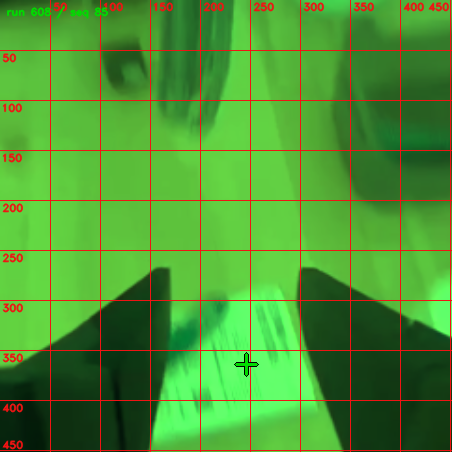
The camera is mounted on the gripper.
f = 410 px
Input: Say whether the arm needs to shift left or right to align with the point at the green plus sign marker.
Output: Right, I think.
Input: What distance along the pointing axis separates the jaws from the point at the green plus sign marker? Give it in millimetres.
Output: About 137 mm along the axis.
